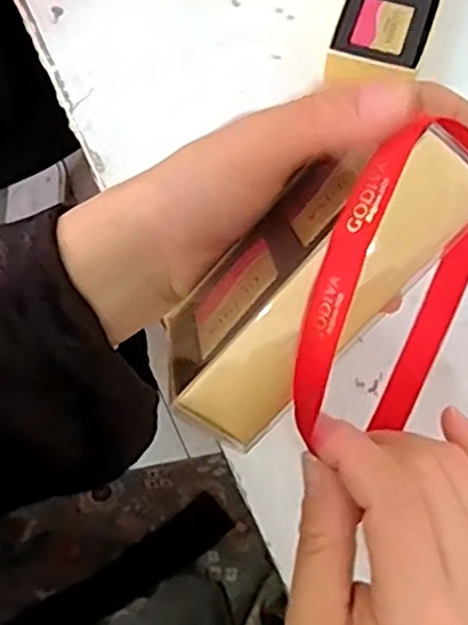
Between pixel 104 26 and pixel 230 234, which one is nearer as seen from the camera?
pixel 230 234

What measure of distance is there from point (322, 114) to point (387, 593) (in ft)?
0.453

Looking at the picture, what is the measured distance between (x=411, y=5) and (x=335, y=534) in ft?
1.068

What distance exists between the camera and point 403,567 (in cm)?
20.5

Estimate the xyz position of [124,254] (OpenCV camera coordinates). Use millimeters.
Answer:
(-40, -22, 254)

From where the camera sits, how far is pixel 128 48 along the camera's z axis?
0.440 meters

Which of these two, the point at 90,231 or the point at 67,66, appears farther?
the point at 67,66

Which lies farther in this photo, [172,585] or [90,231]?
[172,585]

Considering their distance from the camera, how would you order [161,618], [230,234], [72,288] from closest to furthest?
1. [230,234]
2. [72,288]
3. [161,618]

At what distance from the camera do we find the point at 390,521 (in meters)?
0.208

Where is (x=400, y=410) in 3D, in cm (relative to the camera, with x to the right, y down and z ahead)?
(6.1, 3.6, 25.6)

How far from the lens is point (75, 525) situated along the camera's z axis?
0.480 m

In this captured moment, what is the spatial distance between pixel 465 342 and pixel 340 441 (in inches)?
6.69

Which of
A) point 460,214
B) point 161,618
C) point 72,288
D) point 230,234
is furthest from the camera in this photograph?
point 161,618

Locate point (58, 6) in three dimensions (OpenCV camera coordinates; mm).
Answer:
(-118, -205, 449)

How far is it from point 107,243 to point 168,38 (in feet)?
0.812

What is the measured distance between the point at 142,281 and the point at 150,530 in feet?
0.907

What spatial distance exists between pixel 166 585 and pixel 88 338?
0.233 meters

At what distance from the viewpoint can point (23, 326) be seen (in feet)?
0.894

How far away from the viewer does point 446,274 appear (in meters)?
0.231

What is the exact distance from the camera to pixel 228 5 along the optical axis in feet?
1.469

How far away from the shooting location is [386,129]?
0.189 metres

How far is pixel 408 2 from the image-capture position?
407 millimetres
